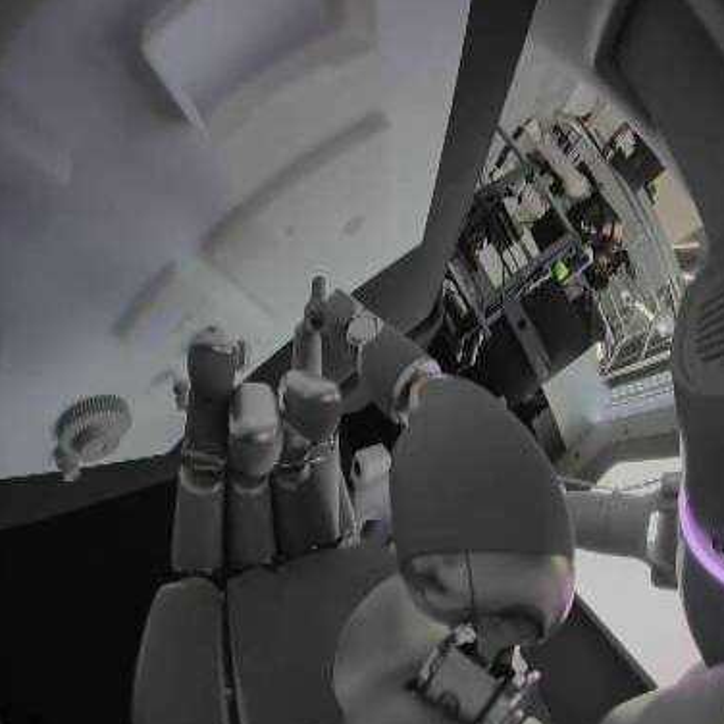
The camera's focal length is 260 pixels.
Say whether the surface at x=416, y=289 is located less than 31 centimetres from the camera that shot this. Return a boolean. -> False
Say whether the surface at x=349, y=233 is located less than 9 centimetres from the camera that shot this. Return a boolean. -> False
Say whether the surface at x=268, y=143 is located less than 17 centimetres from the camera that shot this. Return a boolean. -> True
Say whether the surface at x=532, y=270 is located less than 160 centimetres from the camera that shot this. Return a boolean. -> True
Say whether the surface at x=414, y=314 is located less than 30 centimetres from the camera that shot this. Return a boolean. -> False
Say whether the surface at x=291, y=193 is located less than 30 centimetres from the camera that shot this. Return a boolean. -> True
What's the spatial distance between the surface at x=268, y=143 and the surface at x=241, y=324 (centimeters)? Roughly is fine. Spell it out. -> Twelve centimetres.
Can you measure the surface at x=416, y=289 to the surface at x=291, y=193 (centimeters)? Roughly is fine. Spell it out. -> Thirty-two centimetres.
